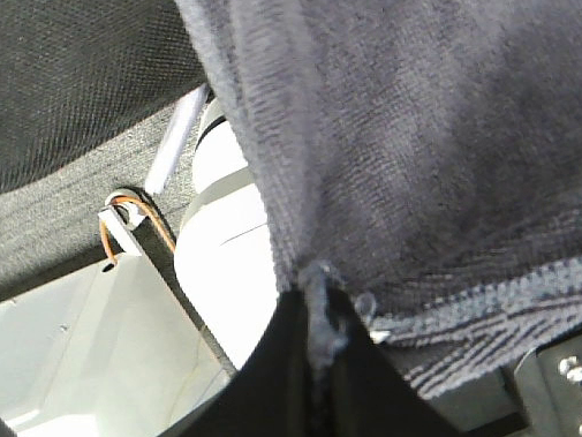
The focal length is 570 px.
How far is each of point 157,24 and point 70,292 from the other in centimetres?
52.8

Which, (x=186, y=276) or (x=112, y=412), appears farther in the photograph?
(x=112, y=412)

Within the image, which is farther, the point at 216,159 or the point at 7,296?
the point at 7,296

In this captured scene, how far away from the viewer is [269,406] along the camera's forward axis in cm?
7.8

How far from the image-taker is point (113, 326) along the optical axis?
585 mm

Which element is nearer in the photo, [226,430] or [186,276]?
[226,430]

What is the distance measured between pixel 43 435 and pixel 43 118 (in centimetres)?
39.7

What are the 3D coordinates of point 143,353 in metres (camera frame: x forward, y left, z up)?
(0.611, 0.154, -0.140)

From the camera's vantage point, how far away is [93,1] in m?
0.180

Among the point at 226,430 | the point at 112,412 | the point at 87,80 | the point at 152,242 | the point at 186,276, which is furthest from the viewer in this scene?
the point at 152,242

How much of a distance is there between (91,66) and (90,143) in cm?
2.9

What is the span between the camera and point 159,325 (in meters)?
0.656

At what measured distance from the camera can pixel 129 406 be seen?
564 mm

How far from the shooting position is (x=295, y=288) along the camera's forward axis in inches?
4.50

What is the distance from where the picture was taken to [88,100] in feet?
0.646

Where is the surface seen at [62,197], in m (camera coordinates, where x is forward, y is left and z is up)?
(0.639, 0.251, 0.023)

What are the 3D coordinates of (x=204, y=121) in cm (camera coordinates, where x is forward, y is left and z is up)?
(48.8, 7.4, 8.3)

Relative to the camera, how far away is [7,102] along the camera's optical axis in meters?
0.197

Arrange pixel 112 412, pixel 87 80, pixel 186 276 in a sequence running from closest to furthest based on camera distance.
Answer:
pixel 87 80, pixel 186 276, pixel 112 412

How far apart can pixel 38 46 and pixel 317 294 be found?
0.136 m

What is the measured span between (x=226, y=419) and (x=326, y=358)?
0.072 ft

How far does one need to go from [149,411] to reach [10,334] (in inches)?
7.25

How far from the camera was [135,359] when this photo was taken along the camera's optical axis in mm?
596
